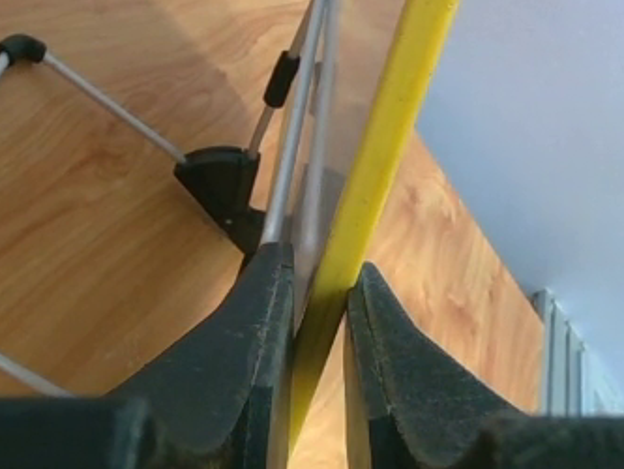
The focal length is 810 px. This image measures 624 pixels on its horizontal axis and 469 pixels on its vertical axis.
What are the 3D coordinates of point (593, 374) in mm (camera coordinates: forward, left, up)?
(834, -287, -141)

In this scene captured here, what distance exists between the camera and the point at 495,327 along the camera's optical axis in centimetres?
68.5

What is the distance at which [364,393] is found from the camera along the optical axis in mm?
87

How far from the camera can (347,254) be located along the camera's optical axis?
0.120 metres

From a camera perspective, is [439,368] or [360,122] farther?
[360,122]

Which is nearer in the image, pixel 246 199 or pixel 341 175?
pixel 341 175

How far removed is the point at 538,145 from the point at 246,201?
457mm

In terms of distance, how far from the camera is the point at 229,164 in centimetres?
40.2

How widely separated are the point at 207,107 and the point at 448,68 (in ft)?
1.262

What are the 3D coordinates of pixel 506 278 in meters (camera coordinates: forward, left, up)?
(0.765, -0.183, -0.040)

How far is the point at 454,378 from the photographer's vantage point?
8.9 cm

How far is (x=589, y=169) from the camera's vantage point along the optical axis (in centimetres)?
78.6

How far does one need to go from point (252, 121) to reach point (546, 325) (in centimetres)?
43.4

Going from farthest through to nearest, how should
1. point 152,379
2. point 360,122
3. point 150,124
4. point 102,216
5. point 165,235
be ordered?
point 150,124 → point 165,235 → point 102,216 → point 360,122 → point 152,379

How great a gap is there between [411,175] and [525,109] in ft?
0.562

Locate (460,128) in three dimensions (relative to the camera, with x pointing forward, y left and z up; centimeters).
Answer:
(80.6, -14.9, 10.7)

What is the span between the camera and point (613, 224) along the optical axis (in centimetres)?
80.3

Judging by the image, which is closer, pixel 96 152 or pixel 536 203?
pixel 96 152

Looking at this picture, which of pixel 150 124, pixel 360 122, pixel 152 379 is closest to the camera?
pixel 152 379

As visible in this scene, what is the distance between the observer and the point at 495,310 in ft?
2.297

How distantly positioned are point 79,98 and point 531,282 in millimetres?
598

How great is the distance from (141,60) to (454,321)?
0.317 m

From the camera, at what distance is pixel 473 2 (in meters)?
0.752
